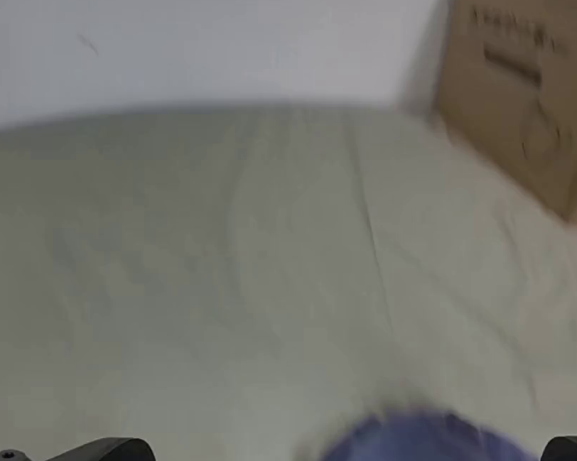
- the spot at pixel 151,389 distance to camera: 0.341 metres.
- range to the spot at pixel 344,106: 1.042 metres.
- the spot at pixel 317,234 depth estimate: 0.548 metres.
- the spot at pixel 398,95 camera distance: 1.088 metres.
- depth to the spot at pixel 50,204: 0.585 metres.
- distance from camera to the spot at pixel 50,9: 0.769 metres.
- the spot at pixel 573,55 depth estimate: 0.536 metres.
